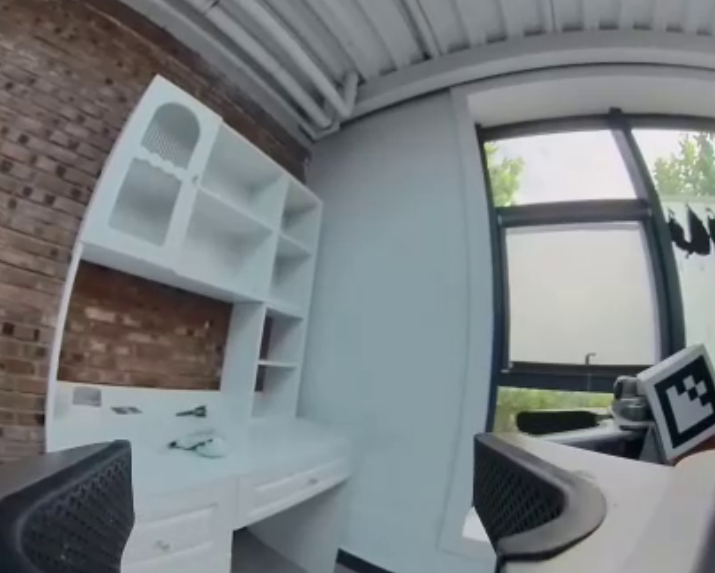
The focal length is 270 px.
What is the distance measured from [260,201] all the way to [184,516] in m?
1.269

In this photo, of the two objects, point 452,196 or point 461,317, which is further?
point 452,196

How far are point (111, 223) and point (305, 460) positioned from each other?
3.076 feet

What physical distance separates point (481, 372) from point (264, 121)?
183.2 centimetres

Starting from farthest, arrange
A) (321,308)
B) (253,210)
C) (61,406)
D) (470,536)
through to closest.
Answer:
1. (321,308)
2. (253,210)
3. (470,536)
4. (61,406)

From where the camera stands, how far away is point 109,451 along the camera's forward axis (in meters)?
0.064

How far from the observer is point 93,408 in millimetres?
477

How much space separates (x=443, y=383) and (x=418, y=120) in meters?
1.486

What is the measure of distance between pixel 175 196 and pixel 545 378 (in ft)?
5.604

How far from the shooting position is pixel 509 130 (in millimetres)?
1574

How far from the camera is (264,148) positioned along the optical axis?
152.5cm

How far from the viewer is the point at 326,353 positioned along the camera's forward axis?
4.312 feet

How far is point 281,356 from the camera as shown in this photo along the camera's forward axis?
1.282 metres

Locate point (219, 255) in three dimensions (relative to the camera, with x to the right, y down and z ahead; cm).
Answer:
(-63.1, -15.4, 114.1)

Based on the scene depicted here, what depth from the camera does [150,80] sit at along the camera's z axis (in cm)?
87.4

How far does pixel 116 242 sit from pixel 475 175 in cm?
149.5

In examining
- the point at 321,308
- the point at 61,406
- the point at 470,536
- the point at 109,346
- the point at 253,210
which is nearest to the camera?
the point at 61,406

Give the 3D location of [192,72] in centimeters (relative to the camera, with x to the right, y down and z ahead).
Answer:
(-81.1, -117.8, 107.3)

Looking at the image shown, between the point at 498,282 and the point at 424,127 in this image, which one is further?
the point at 424,127

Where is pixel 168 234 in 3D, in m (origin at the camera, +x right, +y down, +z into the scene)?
(-0.580, -0.177, 0.707)

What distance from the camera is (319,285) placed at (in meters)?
1.465

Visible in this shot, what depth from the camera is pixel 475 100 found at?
1463 millimetres

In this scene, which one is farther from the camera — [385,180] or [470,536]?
[385,180]
